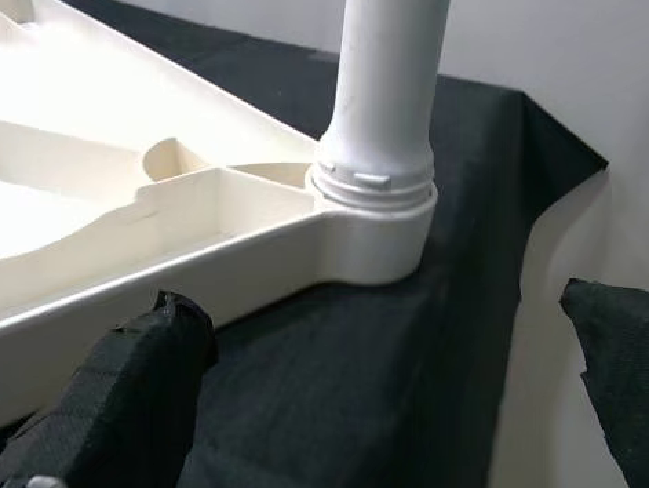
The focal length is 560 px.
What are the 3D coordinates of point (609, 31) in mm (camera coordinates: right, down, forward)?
(242, -181, 469)

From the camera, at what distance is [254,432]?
19.5 centimetres

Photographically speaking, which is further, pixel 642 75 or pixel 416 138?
pixel 642 75

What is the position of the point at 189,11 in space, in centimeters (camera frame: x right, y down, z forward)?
(-15.7, -27.1, 66.9)

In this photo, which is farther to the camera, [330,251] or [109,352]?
[330,251]

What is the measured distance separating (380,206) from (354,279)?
0.04 meters

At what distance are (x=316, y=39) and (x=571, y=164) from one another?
0.953 feet

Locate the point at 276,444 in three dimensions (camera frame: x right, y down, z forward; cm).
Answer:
(-1.6, 6.8, 19.0)

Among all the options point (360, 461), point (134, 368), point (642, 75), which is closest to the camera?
point (134, 368)

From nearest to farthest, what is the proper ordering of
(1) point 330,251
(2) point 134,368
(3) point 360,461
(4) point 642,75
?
(2) point 134,368 → (3) point 360,461 → (1) point 330,251 → (4) point 642,75

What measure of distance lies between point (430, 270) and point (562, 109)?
0.31 metres

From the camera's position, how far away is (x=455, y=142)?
1.370 ft

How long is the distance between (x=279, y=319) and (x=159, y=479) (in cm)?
16.3

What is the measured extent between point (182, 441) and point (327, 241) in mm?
158

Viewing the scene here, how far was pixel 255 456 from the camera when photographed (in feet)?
0.61

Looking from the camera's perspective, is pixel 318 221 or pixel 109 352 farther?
pixel 318 221

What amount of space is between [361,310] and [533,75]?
0.36 metres

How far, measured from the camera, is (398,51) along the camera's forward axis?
209 millimetres

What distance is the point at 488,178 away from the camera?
38.5 centimetres

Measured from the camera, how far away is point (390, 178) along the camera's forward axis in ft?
0.76

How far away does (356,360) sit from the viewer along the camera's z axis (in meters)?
0.23

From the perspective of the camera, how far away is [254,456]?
18.6 cm

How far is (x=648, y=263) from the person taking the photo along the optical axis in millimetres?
531
